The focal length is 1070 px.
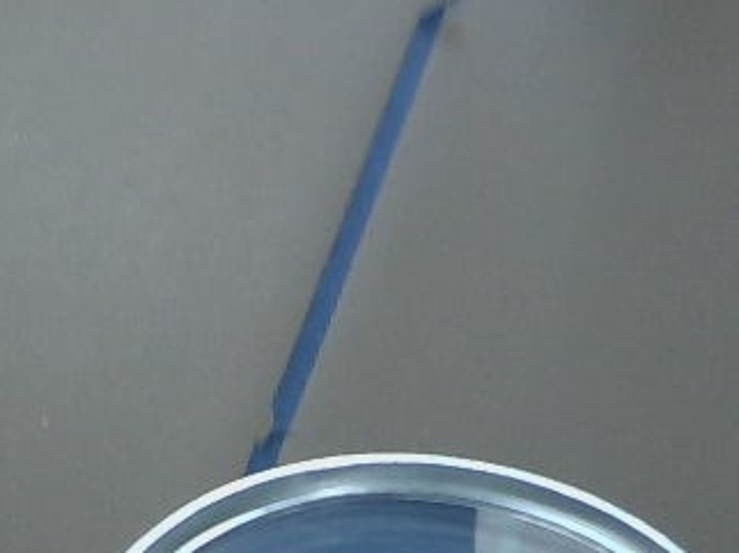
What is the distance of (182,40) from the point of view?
1.620ft

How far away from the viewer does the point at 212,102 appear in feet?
1.57

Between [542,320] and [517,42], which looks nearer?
[542,320]

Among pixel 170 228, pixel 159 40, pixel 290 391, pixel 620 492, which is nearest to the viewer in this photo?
pixel 620 492

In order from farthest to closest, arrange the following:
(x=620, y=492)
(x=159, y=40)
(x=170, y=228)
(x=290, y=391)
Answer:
(x=159, y=40)
(x=170, y=228)
(x=290, y=391)
(x=620, y=492)

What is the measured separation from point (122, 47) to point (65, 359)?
6.14 inches

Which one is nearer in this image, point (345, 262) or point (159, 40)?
point (345, 262)

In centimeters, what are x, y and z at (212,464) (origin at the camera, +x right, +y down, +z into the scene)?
(-6.0, 7.1, 40.9)

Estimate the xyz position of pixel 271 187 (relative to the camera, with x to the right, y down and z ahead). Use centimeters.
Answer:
(-4.2, -3.9, 45.7)

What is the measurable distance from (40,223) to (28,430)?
0.09m

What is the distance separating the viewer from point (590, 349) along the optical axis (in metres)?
0.41

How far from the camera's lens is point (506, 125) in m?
0.46

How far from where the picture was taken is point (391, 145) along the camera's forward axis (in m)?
0.46

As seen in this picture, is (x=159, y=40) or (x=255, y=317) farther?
(x=159, y=40)

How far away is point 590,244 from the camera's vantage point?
0.43 m

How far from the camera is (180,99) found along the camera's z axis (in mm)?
481

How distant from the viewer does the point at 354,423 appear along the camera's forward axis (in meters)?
0.41

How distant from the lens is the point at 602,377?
407 mm

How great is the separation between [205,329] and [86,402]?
0.180ft

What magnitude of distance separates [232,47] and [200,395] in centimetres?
16.8

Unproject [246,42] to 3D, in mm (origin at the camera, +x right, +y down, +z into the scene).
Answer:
(-57, -109, 490)

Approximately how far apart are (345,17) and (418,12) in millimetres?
34

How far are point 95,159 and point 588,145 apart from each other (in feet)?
0.71
